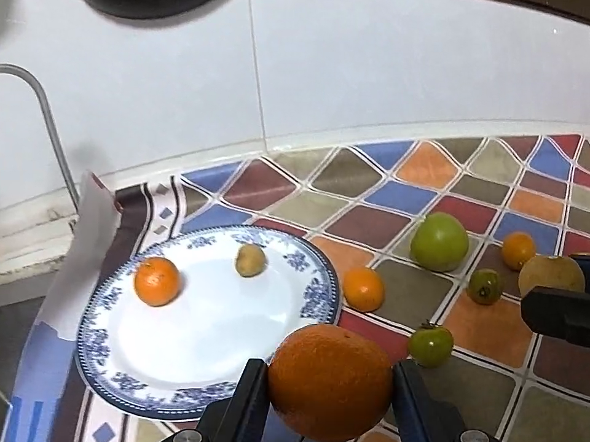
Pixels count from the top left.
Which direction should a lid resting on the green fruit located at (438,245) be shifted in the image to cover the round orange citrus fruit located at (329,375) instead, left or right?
Left
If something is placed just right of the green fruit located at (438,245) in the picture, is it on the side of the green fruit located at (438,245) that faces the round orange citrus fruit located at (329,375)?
No
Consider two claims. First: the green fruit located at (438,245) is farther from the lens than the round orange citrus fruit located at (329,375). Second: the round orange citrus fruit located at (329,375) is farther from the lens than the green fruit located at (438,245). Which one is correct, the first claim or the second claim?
The first claim
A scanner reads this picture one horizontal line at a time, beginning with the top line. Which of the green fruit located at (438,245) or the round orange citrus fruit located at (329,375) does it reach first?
The green fruit
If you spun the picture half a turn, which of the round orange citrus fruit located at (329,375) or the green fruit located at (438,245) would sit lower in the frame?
The green fruit
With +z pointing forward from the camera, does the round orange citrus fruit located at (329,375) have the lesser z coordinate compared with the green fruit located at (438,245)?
Yes
